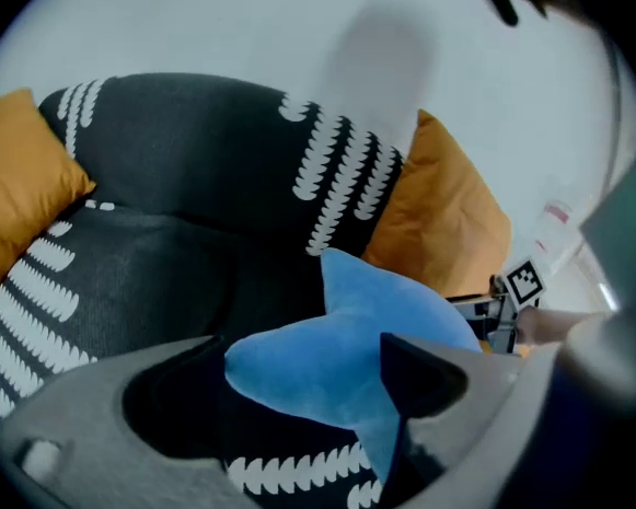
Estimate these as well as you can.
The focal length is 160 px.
[request] dist the backrest at <210, 135> to the big orange cushion at <439, 218> (m)?
[reply] Around 0.413 m, point to point.
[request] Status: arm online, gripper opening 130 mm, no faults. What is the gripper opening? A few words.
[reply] 130 mm
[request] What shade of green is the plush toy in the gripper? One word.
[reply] Blue
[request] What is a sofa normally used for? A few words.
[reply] Sitting or lounging on
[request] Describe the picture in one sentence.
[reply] A gripper is close to a soft blue plush on a black sofa with white leaf-like patterns and orange cushions, with another gripper carrying a square marker at the right.
